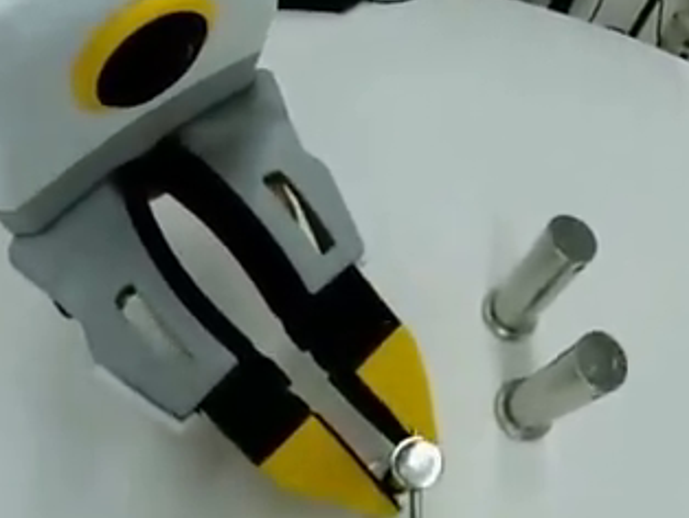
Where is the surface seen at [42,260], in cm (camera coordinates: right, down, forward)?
(-7.3, -0.3, 9.6)

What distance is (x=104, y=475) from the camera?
0.15 m

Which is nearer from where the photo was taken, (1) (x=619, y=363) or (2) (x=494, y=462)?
(1) (x=619, y=363)

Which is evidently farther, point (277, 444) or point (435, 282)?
point (435, 282)

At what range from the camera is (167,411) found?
0.10m

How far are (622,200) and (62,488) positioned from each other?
12.79 inches

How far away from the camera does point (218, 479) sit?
0.16m

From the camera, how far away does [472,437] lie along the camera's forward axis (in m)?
0.17

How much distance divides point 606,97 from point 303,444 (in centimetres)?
32.6

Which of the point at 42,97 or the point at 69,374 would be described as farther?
the point at 69,374

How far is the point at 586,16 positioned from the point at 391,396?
201.5 cm

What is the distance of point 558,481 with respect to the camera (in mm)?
159

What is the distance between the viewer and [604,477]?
160 mm

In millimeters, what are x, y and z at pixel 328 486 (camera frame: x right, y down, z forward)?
(-6, 60, 113)

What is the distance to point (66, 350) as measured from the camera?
0.593 feet

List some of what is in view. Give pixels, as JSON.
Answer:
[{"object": "thin cotter pin", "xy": [415, 505]}]

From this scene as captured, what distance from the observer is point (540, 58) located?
0.31 metres

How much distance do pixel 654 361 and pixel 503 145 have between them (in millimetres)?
146
